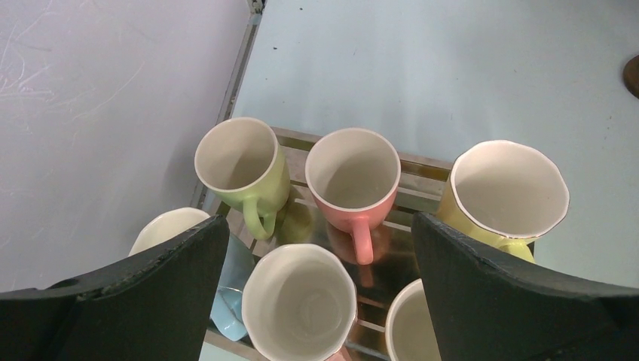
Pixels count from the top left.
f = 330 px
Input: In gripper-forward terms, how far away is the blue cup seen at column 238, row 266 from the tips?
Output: 3.9 cm along the approach axis.
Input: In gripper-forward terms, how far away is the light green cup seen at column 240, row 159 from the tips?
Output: 17.0 cm along the approach axis.
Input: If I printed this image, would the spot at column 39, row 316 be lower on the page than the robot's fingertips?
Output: Yep.
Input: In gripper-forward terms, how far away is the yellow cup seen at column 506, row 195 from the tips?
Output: 9.5 cm along the approach axis.
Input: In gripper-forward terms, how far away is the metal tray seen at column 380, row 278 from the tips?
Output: 5.6 cm along the approach axis.
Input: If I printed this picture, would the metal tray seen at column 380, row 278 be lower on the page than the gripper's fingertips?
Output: Yep.
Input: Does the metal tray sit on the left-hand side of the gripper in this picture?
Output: Nope
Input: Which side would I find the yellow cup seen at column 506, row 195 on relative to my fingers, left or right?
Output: The yellow cup seen at column 506, row 195? right.
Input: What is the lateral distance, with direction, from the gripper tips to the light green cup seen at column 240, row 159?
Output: Should be 8.8 cm left.
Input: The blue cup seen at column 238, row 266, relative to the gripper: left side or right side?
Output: Hmm, left.
